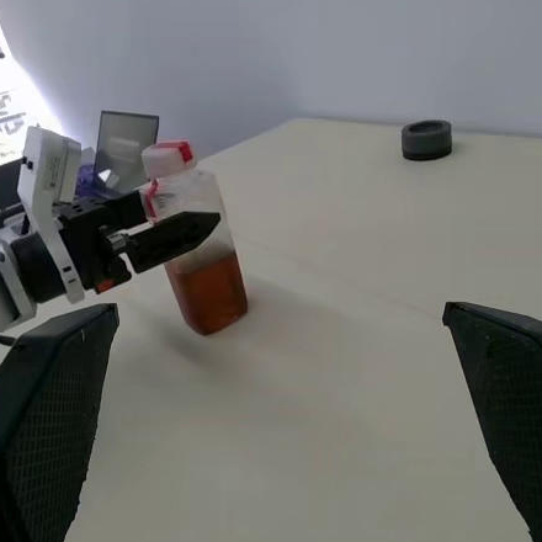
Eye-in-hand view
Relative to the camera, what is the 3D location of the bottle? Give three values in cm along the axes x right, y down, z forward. (-2.0, 0.2, 40.7)
